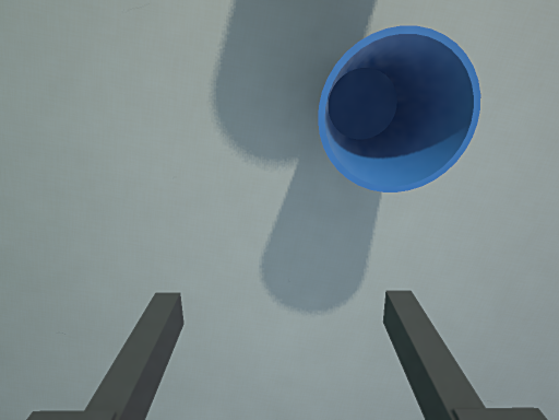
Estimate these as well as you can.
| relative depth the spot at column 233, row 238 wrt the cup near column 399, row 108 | 39mm |
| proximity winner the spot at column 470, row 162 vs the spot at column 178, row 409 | the spot at column 470, row 162 |
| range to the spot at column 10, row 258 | 275mm |
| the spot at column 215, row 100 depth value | 235mm |
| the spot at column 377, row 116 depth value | 235mm |
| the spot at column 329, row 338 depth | 298mm |
